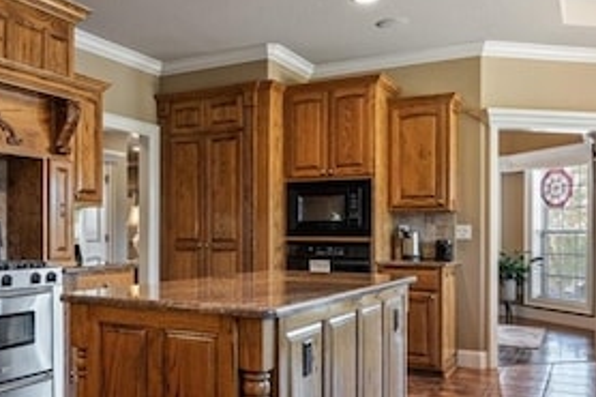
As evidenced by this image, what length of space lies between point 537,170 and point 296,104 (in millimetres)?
4366

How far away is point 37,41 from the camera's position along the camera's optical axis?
4062mm

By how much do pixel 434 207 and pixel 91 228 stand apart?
3474 millimetres

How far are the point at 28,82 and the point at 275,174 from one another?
2.32 meters

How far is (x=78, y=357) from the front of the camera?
7.29ft

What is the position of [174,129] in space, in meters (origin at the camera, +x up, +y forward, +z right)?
(0.60, 5.79, -1.11)

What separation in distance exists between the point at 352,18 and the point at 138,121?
197cm

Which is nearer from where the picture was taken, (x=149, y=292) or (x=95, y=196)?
(x=149, y=292)

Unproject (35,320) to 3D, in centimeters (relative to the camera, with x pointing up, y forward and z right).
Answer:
(-70, 357, -151)

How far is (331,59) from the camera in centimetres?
614

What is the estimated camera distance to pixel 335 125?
218 inches

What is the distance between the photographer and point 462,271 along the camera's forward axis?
229 inches

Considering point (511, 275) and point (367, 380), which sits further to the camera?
point (511, 275)

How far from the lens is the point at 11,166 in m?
4.19

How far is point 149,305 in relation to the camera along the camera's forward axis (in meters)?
2.07

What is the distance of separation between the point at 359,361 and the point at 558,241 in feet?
21.4

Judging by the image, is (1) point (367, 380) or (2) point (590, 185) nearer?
(1) point (367, 380)

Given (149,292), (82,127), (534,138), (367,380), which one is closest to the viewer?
(149,292)

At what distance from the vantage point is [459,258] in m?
5.83

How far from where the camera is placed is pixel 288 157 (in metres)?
5.69

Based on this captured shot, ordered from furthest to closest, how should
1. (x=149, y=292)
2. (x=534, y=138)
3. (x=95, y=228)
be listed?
(x=534, y=138)
(x=95, y=228)
(x=149, y=292)

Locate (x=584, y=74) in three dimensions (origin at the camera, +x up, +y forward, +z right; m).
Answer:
(1.02, 6.20, 2.33)

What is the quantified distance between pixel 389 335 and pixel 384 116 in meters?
2.87
